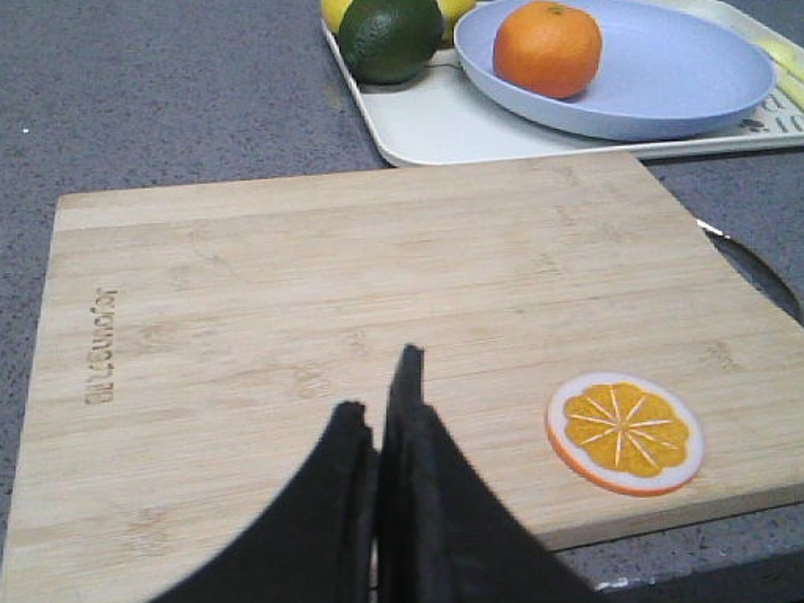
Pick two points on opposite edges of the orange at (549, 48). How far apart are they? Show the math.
True size ≈ 7.2 cm
Opposite edges: (496, 33), (599, 63)
Size in the image = √((599 - 496)² + (63 - 33)²) = 107 px
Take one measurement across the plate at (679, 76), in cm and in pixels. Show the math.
True size ≈ 21.3 cm
Opposite edges: (456, 42), (766, 94)
Size in the image = √((766 - 456)² + (94 - 42)²) = 314 px
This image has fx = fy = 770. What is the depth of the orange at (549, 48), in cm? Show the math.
Distance = focal length · true size / size in the image = 770 · 7.2 / 107 = 51.8 cm
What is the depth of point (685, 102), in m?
0.57
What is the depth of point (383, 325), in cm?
33.7
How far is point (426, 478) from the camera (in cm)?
9.4
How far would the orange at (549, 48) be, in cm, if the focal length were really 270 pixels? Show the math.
Distance = focal length · true size / size in the image = 270 · 7.2 / 107 = 18.2 cm
